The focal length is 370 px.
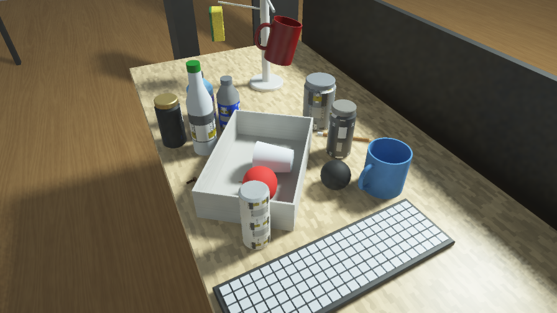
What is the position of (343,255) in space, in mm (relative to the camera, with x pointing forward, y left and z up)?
(659, -116, -178)

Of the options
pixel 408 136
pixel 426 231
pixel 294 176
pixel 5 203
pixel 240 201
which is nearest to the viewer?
pixel 240 201

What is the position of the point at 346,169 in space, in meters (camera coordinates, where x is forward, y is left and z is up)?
(0.779, -0.144, -0.027)

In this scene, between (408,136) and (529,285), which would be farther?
(408,136)

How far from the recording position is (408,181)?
0.84 metres

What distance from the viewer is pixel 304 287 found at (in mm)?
609

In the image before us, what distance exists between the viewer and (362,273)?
2.078 ft

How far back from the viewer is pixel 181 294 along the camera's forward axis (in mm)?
1307

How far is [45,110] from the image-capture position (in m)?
2.27

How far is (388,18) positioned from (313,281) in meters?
0.77

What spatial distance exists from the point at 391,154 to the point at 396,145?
3.0 centimetres

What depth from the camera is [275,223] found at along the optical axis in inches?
28.27

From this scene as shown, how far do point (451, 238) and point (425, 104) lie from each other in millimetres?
427

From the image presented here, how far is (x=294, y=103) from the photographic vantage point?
1103 millimetres

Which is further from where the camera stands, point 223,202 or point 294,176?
point 294,176

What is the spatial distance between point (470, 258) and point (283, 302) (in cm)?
35.9

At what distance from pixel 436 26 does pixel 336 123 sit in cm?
35.8

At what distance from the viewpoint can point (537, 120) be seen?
2.391ft

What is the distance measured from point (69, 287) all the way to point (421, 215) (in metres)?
1.25

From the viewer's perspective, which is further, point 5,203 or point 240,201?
point 5,203

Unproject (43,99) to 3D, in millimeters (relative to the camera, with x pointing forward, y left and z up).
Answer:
(2370, 1514, 367)

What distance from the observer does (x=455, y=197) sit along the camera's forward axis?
2.612ft

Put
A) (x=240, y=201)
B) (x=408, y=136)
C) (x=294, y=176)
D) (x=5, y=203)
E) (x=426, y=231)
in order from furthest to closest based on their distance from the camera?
(x=5, y=203) > (x=408, y=136) > (x=294, y=176) > (x=426, y=231) > (x=240, y=201)
